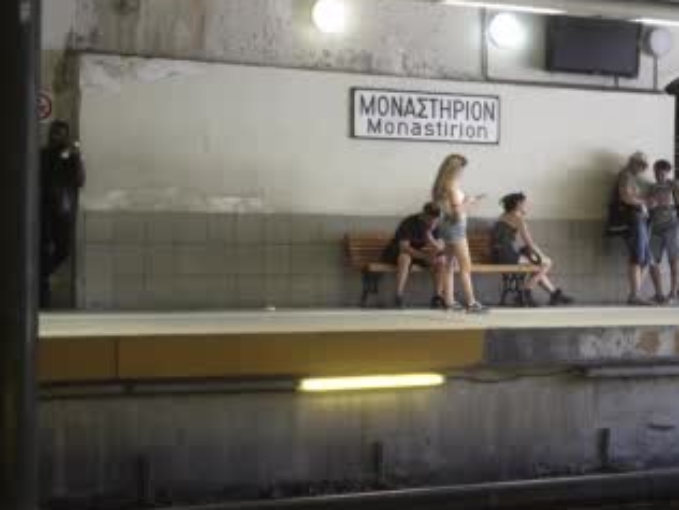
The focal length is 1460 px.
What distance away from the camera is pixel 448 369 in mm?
11163

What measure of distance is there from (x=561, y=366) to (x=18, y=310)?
6244mm

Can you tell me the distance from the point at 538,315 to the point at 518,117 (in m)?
3.23

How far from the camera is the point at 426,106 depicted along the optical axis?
15.7 m

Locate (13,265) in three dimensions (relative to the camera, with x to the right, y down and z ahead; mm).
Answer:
(-1402, 46, 6452)

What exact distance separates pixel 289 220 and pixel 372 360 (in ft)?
14.8

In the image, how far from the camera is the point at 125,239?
569 inches

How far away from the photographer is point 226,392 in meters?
10.4

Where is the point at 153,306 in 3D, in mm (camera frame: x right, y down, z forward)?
(-1802, 502, 14421)

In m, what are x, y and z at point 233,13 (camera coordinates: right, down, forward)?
(-1.07, -2.44, 14.90)

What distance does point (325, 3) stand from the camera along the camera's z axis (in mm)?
15262

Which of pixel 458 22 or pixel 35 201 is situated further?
pixel 458 22

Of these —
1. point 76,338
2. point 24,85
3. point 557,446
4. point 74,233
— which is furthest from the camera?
point 74,233

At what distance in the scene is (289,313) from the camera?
45.4ft

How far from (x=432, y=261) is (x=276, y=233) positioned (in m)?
1.64

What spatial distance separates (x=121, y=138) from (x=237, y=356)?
187 inches

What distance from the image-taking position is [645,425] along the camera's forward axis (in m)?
12.4

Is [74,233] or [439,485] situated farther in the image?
[74,233]

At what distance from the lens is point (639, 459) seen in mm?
12284

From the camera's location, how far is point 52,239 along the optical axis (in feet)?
44.8

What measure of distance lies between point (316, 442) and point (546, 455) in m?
2.13

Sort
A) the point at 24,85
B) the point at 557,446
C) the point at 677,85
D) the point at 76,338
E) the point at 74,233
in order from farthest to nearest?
the point at 677,85, the point at 74,233, the point at 557,446, the point at 76,338, the point at 24,85

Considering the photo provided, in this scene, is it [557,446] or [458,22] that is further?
[458,22]
